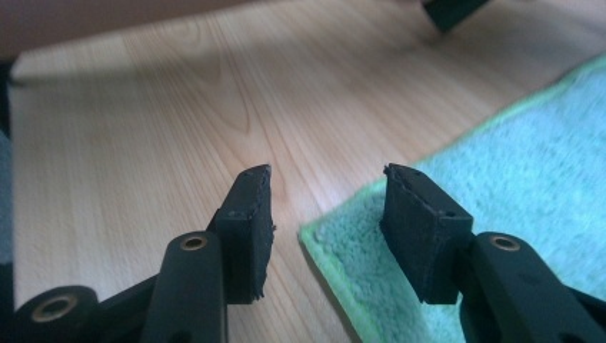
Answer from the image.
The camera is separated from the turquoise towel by 127 mm.
